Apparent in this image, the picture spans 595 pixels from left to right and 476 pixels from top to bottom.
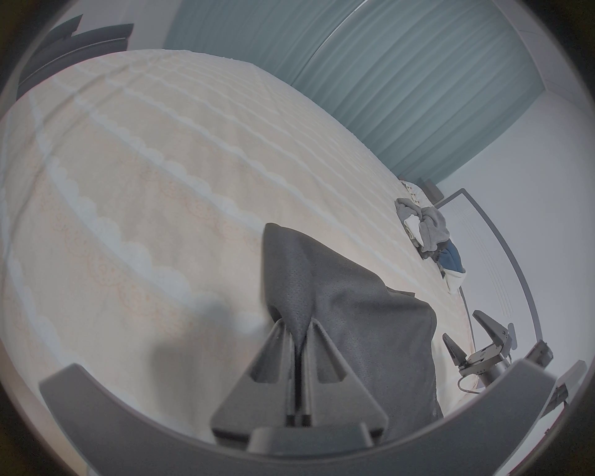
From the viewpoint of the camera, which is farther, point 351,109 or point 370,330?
point 351,109

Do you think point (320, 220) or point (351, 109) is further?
point (351, 109)

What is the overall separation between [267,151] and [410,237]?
46.6 cm

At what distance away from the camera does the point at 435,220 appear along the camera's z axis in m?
0.41

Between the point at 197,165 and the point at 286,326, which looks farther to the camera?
the point at 197,165

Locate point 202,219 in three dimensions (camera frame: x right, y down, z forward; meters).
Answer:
(-0.071, -0.015, 0.111)

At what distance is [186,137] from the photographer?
5.44 inches

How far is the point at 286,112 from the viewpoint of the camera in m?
0.36

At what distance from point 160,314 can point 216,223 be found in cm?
7.4

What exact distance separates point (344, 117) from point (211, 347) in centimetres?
160.7

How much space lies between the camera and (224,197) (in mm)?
133

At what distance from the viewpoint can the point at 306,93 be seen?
3.473ft

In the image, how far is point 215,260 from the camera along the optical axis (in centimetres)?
10.3

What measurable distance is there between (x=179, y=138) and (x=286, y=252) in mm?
167

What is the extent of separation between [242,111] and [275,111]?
4.78 inches

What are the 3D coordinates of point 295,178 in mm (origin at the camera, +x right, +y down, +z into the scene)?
(-1, -81, 211)

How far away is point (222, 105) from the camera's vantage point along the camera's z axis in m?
0.21

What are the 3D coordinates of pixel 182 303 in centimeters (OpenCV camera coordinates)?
(-6.7, 3.8, 7.8)

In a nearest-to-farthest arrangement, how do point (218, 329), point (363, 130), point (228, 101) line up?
point (218, 329), point (228, 101), point (363, 130)

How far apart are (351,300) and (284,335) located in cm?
9.0

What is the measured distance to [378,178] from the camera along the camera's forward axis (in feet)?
1.92

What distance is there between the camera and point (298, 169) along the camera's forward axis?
23.1cm

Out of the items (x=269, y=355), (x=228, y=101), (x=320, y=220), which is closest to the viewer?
(x=269, y=355)
